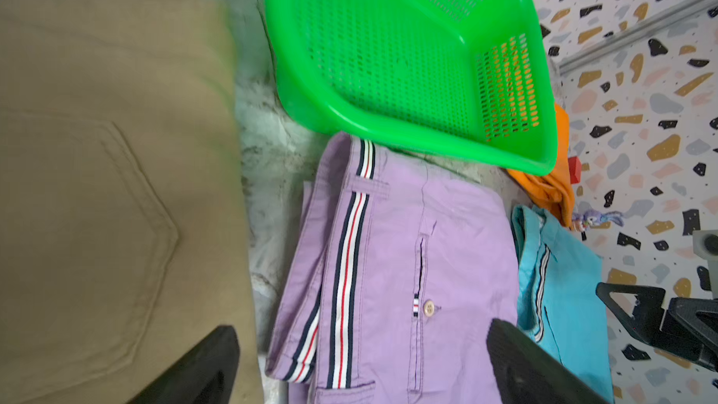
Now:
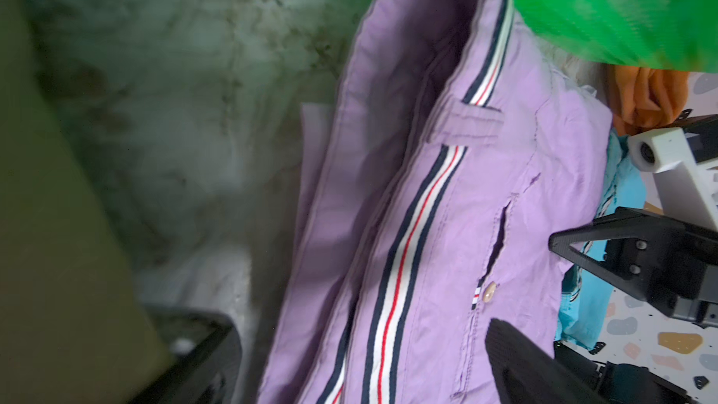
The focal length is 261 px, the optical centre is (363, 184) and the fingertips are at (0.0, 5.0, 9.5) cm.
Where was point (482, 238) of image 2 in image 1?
[407, 260]
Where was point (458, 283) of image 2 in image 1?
[394, 285]
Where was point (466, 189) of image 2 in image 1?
[378, 219]
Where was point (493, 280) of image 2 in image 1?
[430, 298]
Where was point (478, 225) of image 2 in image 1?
[400, 248]
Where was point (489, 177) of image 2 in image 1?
[393, 216]
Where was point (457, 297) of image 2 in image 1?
[395, 294]
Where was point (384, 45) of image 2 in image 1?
[331, 161]
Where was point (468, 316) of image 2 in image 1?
[413, 320]
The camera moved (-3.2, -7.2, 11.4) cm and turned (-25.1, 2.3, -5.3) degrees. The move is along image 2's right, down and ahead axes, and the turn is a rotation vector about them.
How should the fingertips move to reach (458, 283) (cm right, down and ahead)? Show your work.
Same point in image 1: (394, 285)
Lens distortion: small
Without the rotation = (394, 285) rotated by (25.1, -2.3, 5.3) degrees = (378, 168)
Shift in y = 168 - 283 = -115 px
Pixels from centre = 168 - 184 = -16 px
Depth = (focal length × move down - pixels from centre × move ahead) / shift = (261 × (-7.2) - (-16) × 11.4) / (-115) = (-1879.2 - (-182.4)) / (-115) = -1696.8 / (-115) = 14.8 cm
Right of the camera ≈ 5.4 cm
Down from the camera ≈ 5.3 cm
From the fingertips = (right, down, depth) - fingertips = (5.4, 5.3, 14.8) - (0.0, 5.0, 9.5) = (5.4, 0.3, 5.3) cm
Would closing now pinch that exact spot? no
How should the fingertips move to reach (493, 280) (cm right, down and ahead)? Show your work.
Same point in image 1: (430, 298)
Lens distortion: small
Without the rotation = (430, 298) rotated by (25.1, -2.3, 5.3) degrees = (409, 181)
Shift in y = 181 - 280 = -99 px
Pixels from centre = 181 - 184 = -3 px
Depth = (focal length × move down - pixels from centre × move ahead) / shift = (261 × (-7.2) - (-3) × 11.4) / (-99) = (-1879.2 - (-34.2)) / (-99) = -1845 / (-99) = 18.6 cm
Right of the camera ≈ 9.3 cm
Down from the camera ≈ 6.4 cm
From the fingertips = (right, down, depth) - fingertips = (9.3, 6.4, 18.6) - (0.0, 5.0, 9.5) = (9.3, 1.4, 9.1) cm
Would closing now pinch that exact spot? no
